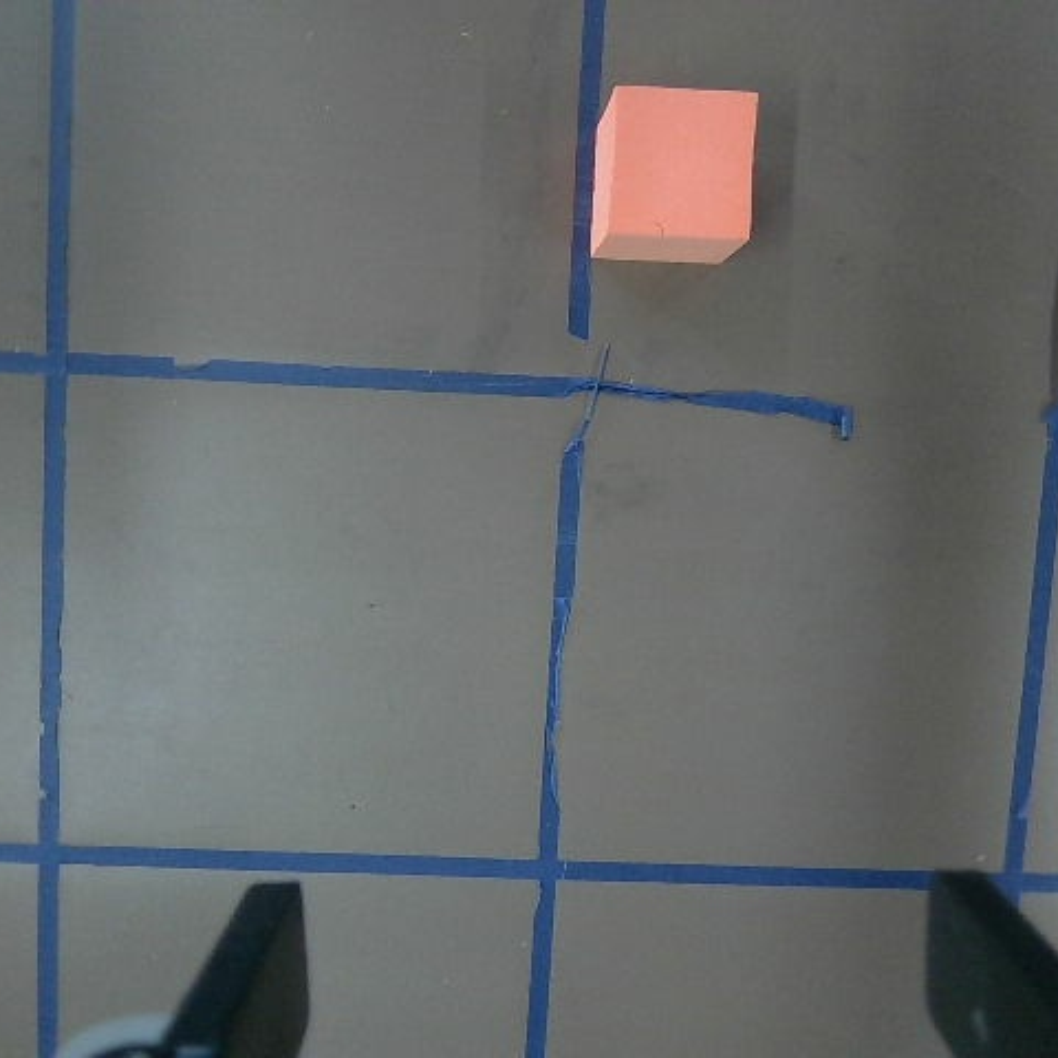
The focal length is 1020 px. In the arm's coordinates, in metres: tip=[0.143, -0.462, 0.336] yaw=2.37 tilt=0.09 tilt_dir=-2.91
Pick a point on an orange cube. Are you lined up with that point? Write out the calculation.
Orange cube: at (673, 186)
Spot straight below the gripper: (530, 634)
Gap right in the image ~ 0.062 m
Gap up in the image ~ 0.194 m
Image right, in the arm's axes = (cos(yaw), sin(yaw)) = (cos(2.37), sin(2.37)) = (-0.717, 0.697)
Image up, in the arm's axes = (-sin(yaw), cos(yaw)) = (-0.697, -0.717)
Move = gap right * image right + gap up * image up = 0.062 * (-0.717, 0.697) + 0.194 * (-0.697, -0.717) = (-0.180, -0.096) m
New position = tip + move = (0.143, -0.462) + (-0.180, -0.096) = (-0.037, -0.558) m
Length of the move = sqrt((-0.180)**2 + (-0.096)**2) = 0.204 m
Lined up (within 0.02 m)? 0.204 >= 0.02, so no
